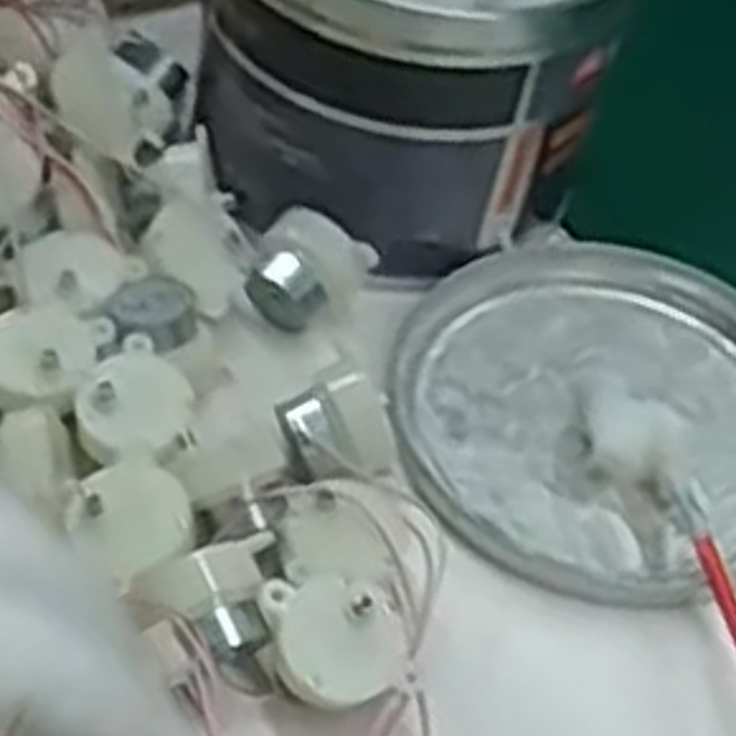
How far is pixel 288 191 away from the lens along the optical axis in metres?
0.482

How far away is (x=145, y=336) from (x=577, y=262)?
0.147 meters

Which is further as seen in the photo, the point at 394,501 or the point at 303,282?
the point at 303,282

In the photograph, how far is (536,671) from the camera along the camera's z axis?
1.357ft

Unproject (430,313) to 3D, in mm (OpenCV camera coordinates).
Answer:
(19, -16, 490)

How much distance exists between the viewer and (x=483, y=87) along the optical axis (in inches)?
17.94

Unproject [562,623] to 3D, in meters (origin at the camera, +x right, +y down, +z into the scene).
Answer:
(0.052, 0.069, 0.426)

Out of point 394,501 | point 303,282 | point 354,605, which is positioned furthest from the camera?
point 303,282

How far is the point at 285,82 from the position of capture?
0.473m

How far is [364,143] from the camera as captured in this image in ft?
1.549

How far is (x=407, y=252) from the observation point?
0.490m

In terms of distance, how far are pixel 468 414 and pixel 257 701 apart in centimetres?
12.4

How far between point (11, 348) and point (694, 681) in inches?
8.04

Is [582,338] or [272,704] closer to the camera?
[272,704]

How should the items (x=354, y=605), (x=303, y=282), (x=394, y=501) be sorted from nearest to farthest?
(x=354, y=605) < (x=394, y=501) < (x=303, y=282)

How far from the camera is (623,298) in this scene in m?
0.512

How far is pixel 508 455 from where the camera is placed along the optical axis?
0.466 meters

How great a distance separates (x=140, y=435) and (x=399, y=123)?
0.122 metres

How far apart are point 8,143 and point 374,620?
7.05 inches

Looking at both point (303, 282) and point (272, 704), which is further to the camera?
point (303, 282)

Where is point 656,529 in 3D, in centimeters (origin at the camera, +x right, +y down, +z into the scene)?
(8.1, 4.6, 45.1)

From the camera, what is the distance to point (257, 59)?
18.70 inches
